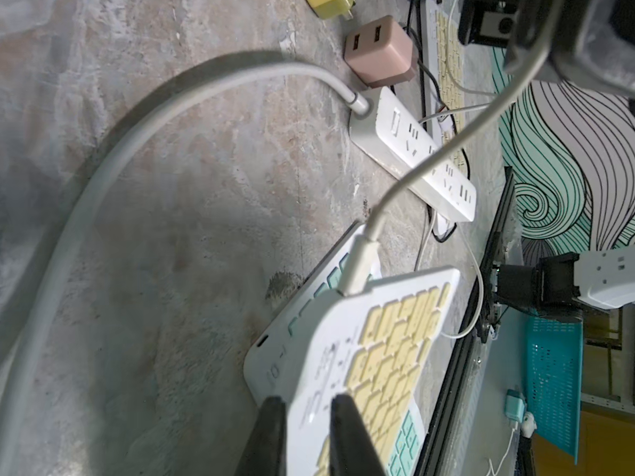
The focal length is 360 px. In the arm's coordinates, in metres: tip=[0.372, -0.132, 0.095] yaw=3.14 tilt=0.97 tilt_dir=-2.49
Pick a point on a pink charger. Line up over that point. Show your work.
Pink charger: pixel (379, 52)
Going straight down, the gripper lands at: (149, 343)
Gap right in the picture ~ 0.150 m
Gap up in the picture ~ 0.164 m
Picture right, in the arm's axes = (cos(yaw), sin(yaw)) = (cos(3.14), sin(3.14)) = (-1.000, 0.002)
Picture up, in the arm's axes = (-sin(yaw), cos(yaw)) = (-0.002, -1.000)
Move = gap right * picture right + gap up * picture up = 0.150 * (-1.000, 0.002) + 0.164 * (-0.002, -1.000) = (-0.150, -0.164) m
Goal = tip + move = (0.372, -0.132) + (-0.150, -0.164) = (0.222, -0.296) m
Length of the move = sqrt((-0.150)**2 + (-0.164)**2) = 0.222 m
Lined up before moving (within 0.02 m)? 0.222 >= 0.02, so no
